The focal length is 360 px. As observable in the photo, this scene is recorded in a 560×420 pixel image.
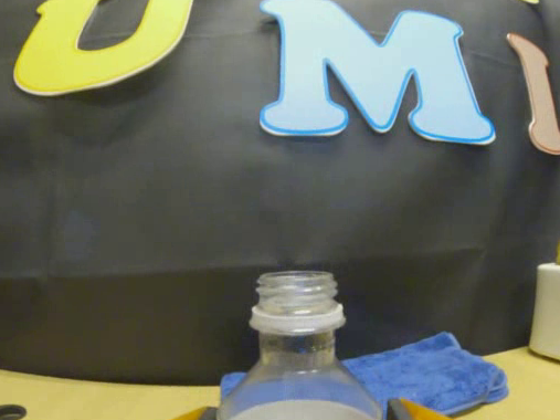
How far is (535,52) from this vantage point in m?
0.583

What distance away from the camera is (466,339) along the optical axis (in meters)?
0.478

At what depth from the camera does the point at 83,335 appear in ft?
1.410

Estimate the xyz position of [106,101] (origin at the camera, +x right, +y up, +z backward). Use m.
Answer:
(-0.253, 0.190, -0.455)

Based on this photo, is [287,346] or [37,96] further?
[37,96]

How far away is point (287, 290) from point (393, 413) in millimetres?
75

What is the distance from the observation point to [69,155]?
44.0 cm

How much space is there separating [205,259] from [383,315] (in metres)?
0.266

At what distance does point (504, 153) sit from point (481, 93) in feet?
0.420

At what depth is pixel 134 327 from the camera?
0.437 metres

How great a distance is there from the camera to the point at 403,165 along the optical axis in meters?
0.484

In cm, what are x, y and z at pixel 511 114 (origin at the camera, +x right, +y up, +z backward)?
(42.2, 21.9, -53.3)

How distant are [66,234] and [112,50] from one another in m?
0.331

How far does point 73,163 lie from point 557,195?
32.78 inches

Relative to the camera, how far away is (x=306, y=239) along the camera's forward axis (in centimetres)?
46.1

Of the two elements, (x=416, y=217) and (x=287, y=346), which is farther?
(x=416, y=217)

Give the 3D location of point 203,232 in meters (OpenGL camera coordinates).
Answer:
(-0.099, -0.032, -0.450)

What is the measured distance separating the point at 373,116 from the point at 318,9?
24.6 centimetres

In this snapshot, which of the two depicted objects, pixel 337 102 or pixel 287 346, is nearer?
pixel 287 346

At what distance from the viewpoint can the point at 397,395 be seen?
0.335 metres

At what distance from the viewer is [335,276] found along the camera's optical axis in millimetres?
462
